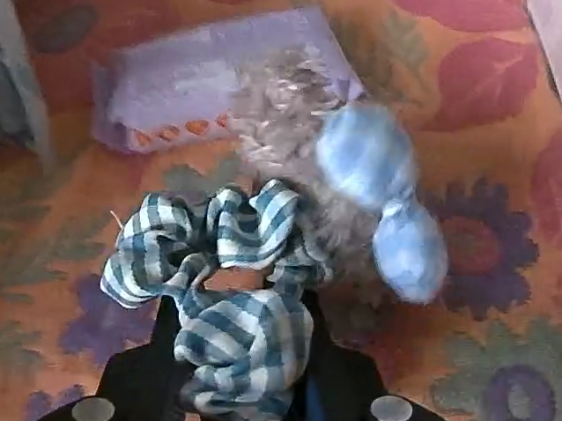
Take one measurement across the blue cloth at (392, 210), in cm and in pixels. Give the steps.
Actual span ~ 4.4 cm
Edges: (341, 108), (436, 296)
Span in the image = sqrt((436 - 341)**2 + (296 - 108)**2) = 211 px
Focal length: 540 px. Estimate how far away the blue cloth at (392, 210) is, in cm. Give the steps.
Depth = focal length * actual span / span in the image = 540 * 4.4 / 211 = 11.3 cm
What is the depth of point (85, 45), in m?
0.221
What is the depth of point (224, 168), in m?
0.170
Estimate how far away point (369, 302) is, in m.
0.130
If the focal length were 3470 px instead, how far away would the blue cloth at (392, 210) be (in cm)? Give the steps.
Depth = focal length * actual span / span in the image = 3470 * 4.4 / 211 = 72.4 cm
